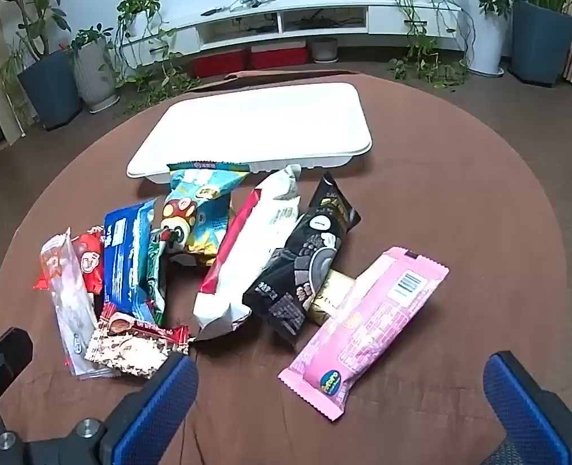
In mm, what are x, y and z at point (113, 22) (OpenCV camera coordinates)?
(-1239, -1425, 1860)

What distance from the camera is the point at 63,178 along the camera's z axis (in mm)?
476

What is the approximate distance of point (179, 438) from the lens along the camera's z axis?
196 millimetres

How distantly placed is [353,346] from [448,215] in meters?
0.171

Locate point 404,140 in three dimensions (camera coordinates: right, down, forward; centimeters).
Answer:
(14.5, -11.7, 40.7)

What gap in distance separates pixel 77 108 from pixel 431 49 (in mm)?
2532

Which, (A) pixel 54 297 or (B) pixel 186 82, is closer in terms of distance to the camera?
(A) pixel 54 297

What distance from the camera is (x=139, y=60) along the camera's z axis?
1940 millimetres

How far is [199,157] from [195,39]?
1.902m

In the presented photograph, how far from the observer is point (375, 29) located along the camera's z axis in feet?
6.172

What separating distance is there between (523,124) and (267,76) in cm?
157.4

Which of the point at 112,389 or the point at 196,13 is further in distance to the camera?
the point at 196,13

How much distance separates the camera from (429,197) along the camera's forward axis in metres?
0.323

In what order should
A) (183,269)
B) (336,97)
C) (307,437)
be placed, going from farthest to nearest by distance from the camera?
1. (336,97)
2. (183,269)
3. (307,437)

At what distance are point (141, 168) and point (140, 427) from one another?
14.50 inches

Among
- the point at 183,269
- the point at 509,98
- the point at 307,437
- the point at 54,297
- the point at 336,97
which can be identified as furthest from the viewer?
the point at 509,98

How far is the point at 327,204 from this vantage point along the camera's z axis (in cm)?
28.9

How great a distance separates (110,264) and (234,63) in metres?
2.167

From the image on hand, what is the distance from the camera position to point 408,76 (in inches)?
71.61

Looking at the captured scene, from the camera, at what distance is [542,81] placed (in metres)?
1.882

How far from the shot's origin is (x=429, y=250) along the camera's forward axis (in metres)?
0.276

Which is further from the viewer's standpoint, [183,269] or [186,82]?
[186,82]

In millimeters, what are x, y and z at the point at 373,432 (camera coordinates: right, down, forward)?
(50, 123, 184)
